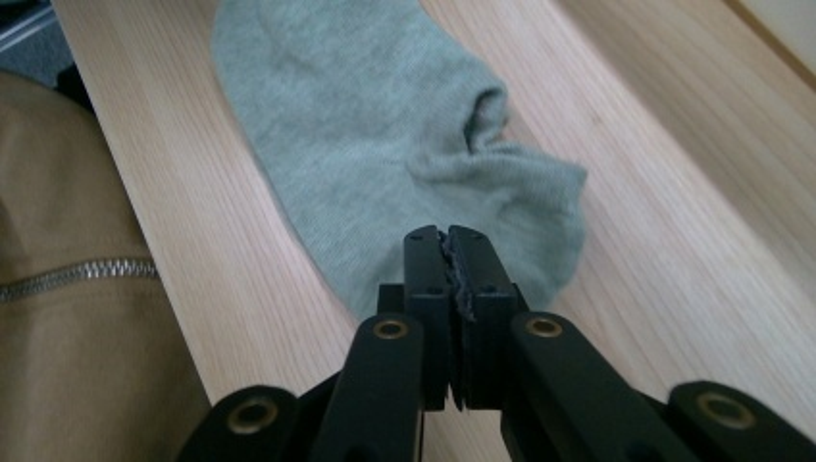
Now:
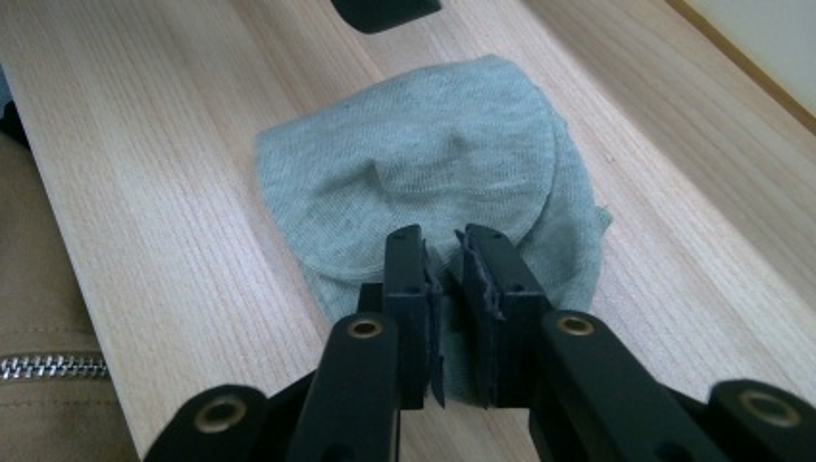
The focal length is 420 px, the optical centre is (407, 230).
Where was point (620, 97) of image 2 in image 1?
[613, 57]
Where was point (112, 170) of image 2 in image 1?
[162, 140]
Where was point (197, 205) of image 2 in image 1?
[230, 168]
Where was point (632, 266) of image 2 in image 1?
[607, 220]
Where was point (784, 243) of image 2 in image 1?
[761, 199]
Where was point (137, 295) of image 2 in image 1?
[187, 243]
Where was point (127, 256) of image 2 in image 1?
[178, 212]
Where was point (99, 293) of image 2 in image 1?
[158, 242]
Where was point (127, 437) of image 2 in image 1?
[187, 354]
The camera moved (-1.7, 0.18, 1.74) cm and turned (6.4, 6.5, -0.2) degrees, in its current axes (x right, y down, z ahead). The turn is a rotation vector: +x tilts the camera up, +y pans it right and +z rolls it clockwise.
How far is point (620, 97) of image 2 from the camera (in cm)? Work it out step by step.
Same point in image 1: (613, 57)
Lens distortion: small
Without the rotation = (613, 57) rotated by (-6.4, -6.5, 0.2) degrees = (551, 117)
Parallax in x = 551 - 620 = -69 px
Pixels from centre = 551 - 407 = 144 px
Depth = (focal length × move right - pixels from centre × move ahead) / parallax = (420 × (-1.7) - 144 × 1.74) / (-69) = (-714 - 250.56) / (-69) = -964.56 / (-69) = 14.0 cm
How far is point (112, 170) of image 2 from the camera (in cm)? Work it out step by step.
Same point in image 1: (162, 140)
Lens distortion: small
Without the rotation = (162, 140) rotated by (-6.4, -6.5, 0.2) degrees = (99, 182)
Parallax in x = 99 - 112 = -13 px
Pixels from centre = 99 - 407 = -308 px
Depth = (focal length × move right - pixels from centre × move ahead) / parallax = (420 × (-1.7) - (-308) × 1.74) / (-13) = (-714 - (-535.92)) / (-13) = -178.08 / (-13) = 13.7 cm
